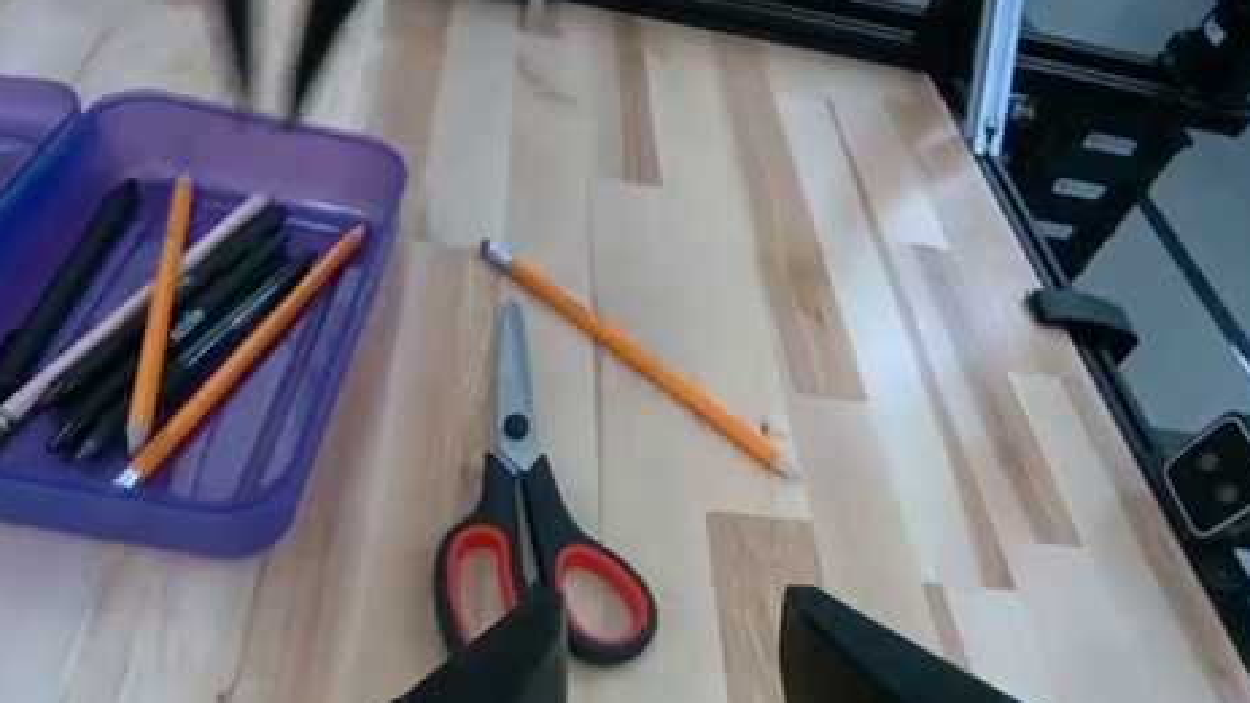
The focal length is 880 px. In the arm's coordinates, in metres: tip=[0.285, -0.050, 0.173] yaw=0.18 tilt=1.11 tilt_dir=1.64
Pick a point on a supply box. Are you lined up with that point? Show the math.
Supply box: pixel (141, 305)
Spot straight below the gripper: below the image
Gap right in the image ≈ -0.168 m
Gap up in the image ≈ 0.228 m
Image right, in the arm's axes = (cos(yaw), sin(yaw)) = (cos(0.18), sin(0.18)) = (0.984, 0.179)
Image up, in the arm's axes = (-sin(yaw), cos(yaw)) = (-0.179, 0.984)
Move = gap right × image right + gap up × image up = -0.168 × (0.984, 0.179) + 0.228 × (-0.179, 0.984) = (-0.206, 0.194) m
Goal = tip + move = (0.285, -0.050) + (-0.206, 0.194) = (0.079, 0.144) m
Length of the move = √((-0.206)² + 0.194²) = 0.283 m
Lined up (within 0.02 m)? 0.283 ≥ 0.02, so no
